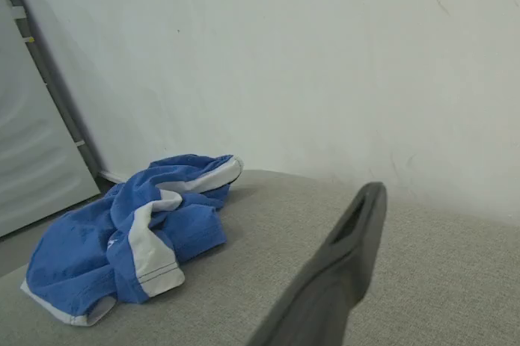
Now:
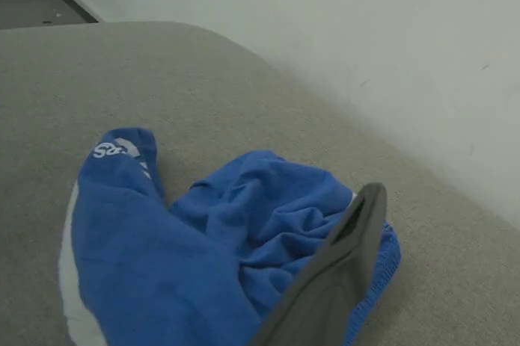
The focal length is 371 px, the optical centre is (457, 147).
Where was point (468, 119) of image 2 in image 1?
out of view
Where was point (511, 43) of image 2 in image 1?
out of view
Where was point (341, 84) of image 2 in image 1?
[388, 171]
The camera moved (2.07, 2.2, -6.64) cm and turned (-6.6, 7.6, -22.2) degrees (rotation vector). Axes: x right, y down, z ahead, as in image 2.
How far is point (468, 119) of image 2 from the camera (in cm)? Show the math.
Match in image 1: out of view, so can't triangulate
Depth by eye ≈ 54.6 cm
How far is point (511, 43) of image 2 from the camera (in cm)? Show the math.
Match in image 1: out of view, so can't triangulate
Depth by eye ≈ 47.4 cm
